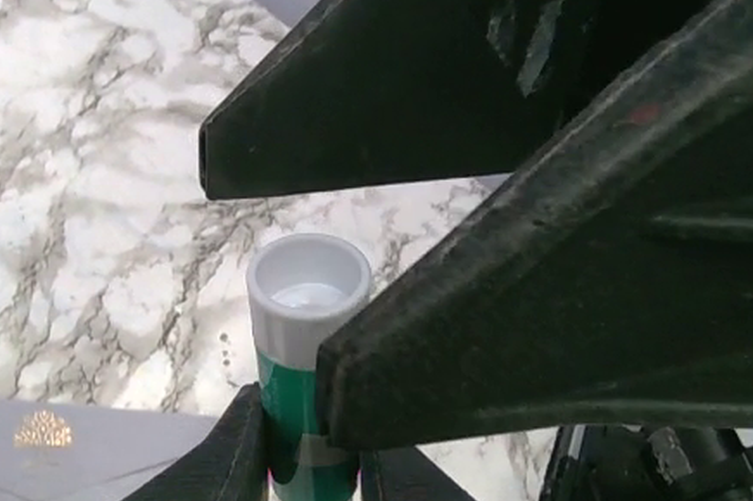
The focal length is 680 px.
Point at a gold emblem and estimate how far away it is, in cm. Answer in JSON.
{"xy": [42, 429], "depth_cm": 38.5}
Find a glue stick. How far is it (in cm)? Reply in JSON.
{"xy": [306, 279], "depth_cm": 10.7}
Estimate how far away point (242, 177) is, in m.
0.120
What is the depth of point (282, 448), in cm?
10.6
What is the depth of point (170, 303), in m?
0.473
